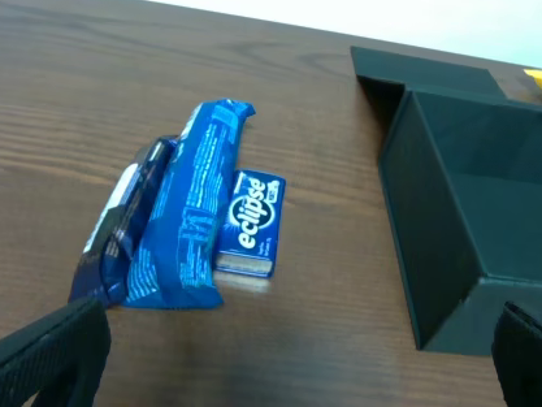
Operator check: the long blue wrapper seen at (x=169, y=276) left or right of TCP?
Left.
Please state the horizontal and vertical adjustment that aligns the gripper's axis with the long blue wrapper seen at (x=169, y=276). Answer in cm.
Left: 7.0 centimetres, down: 8.2 centimetres.
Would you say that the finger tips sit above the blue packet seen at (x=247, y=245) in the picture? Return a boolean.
False.
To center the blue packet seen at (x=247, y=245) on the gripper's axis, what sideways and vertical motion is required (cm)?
Left: 3.1 centimetres, down: 8.7 centimetres.
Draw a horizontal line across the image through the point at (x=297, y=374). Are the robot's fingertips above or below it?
Above.
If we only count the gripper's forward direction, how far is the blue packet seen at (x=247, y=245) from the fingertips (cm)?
15.0 centimetres.
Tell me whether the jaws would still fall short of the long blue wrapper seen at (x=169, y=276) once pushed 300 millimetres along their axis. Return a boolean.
False
